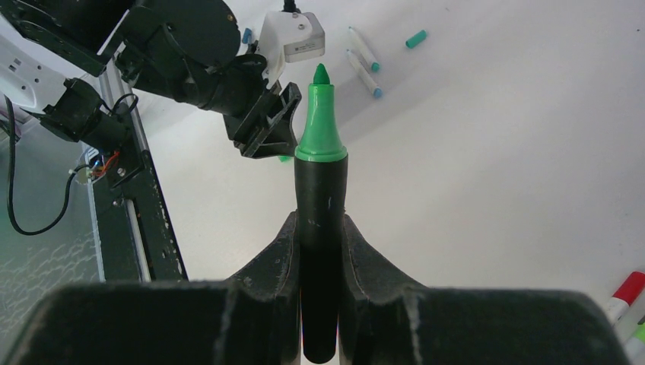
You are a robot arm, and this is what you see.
Figure out the depth difference between the point at (513, 48) and the closer point at (362, 350)
(Unit: mm)

360

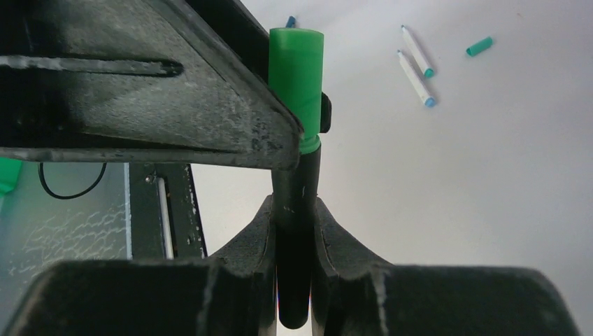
Figure out the depth difference between the point at (252, 185) and the closer point at (489, 277)
(Unit: mm)

401

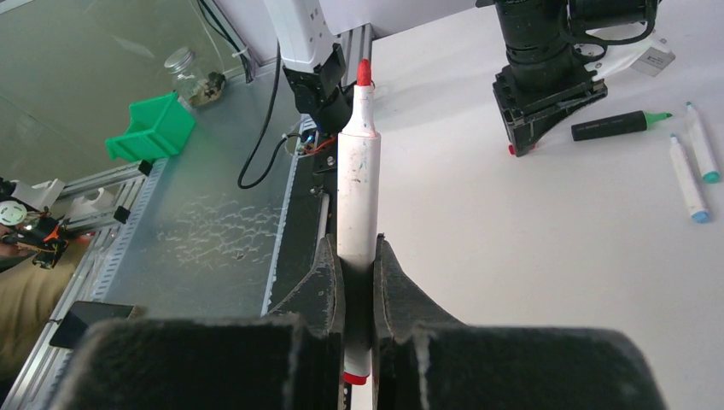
Figure out the depth difference between the point at (142, 237) and the closer point at (598, 238)
(Unit: mm)

295

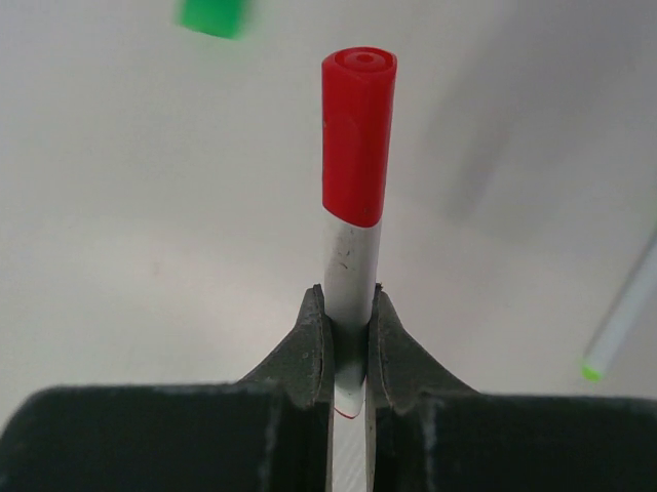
Figure out the depth difference between the point at (136, 278) and the closer point at (518, 283)
(Unit: mm)

46

